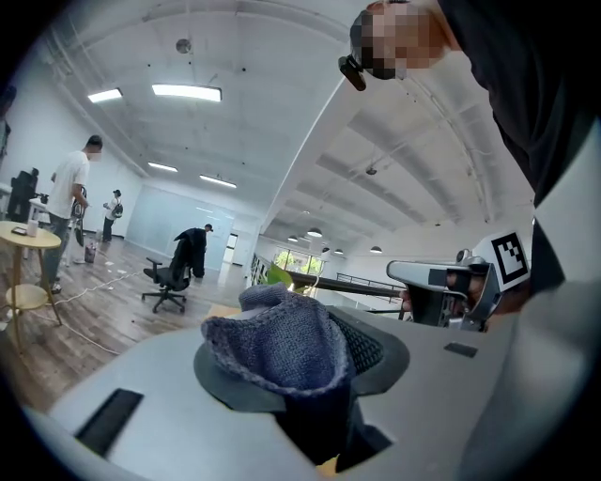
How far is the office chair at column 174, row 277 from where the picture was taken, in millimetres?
about 1360 mm
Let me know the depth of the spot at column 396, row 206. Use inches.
about 157.7 in
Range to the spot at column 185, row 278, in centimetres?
about 152.2 cm
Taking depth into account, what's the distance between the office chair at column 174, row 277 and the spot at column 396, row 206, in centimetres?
about 553.7 cm
